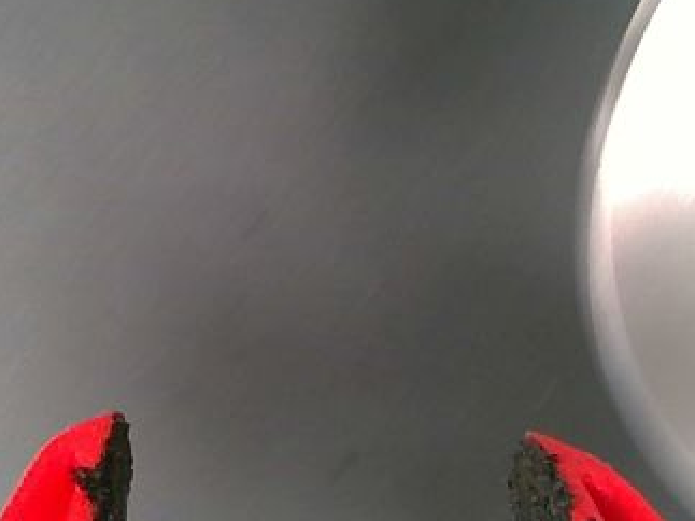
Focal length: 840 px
The camera sees the spot at [691, 136] at a depth of 12 centimetres.
The camera sees the spot at [375, 110] at a depth of 13 centimetres.
Along the camera's viewing axis, the spot at [523, 466] is 10 centimetres out.
The depth of the spot at [328, 190] is 13 centimetres.
In the real scene, the spot at [689, 194] and the spot at [7, 52] are separated by 10 centimetres, point to point.
The estimated depth of the spot at [7, 52] from the camera is 12 centimetres.
